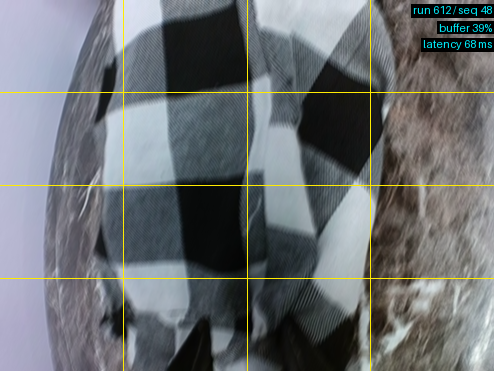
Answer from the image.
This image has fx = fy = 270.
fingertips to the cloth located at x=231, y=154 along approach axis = 1.7 inches.
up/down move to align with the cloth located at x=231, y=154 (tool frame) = 2.2 inches up.
